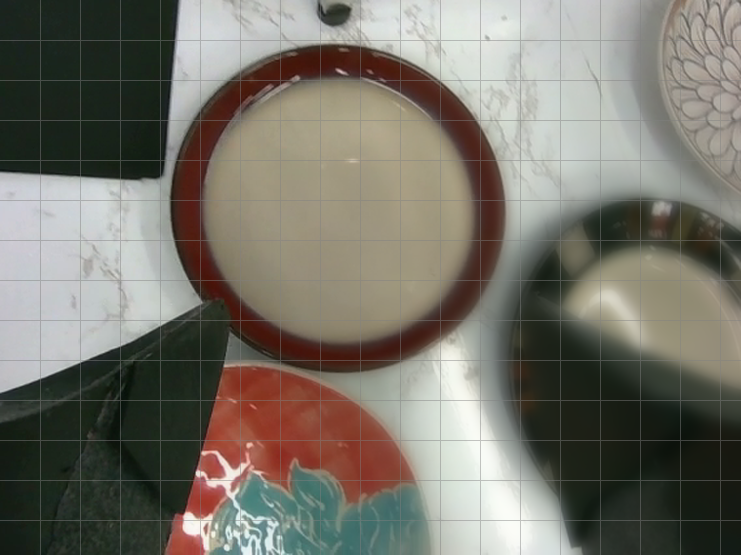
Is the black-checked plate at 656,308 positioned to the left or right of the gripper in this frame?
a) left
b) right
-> b
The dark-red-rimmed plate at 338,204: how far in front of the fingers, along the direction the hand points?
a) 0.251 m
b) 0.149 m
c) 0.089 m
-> b
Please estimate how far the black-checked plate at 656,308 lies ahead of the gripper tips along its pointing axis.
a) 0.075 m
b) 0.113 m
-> b
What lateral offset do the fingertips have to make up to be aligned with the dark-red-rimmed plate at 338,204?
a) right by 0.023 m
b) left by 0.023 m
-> b
